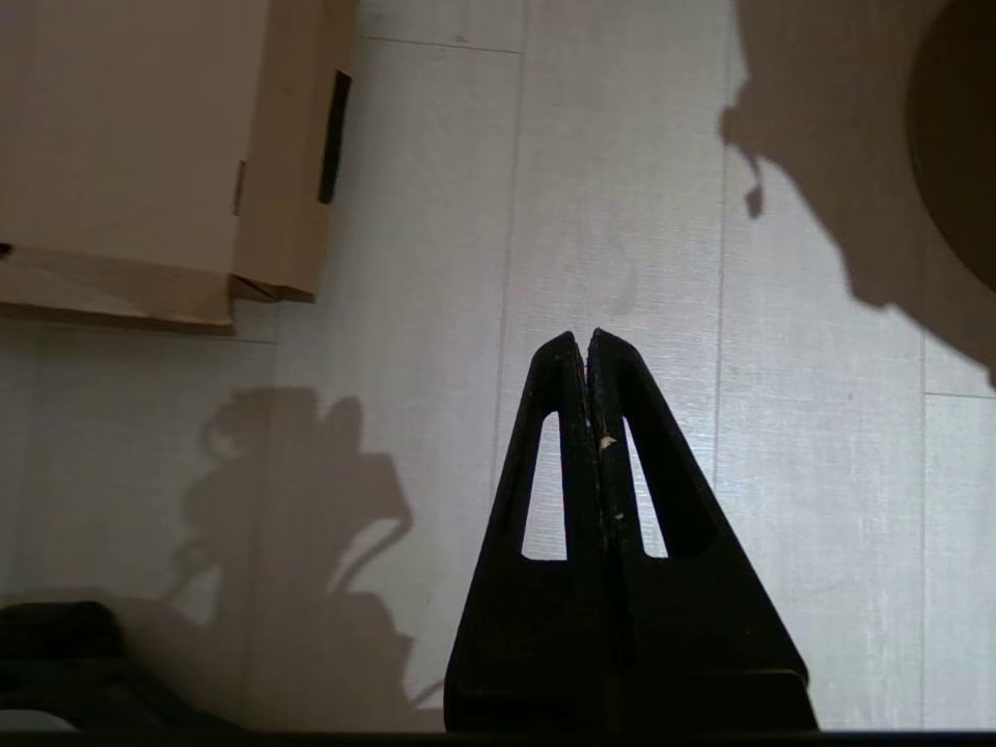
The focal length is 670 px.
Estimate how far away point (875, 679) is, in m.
0.628
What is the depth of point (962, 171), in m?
0.680
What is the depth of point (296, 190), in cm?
53.9
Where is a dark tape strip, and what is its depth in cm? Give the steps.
Pixel: (334, 136)
Opposite edges: (324, 204), (343, 71)
Size in pixels = sqrt((343 - 324)^2 + (204 - 71)^2) = 134 px
Real size: about 11.7 cm
Distance = focal length * real size / size in pixels = 670 * 11.7 / 134 = 58.5 cm
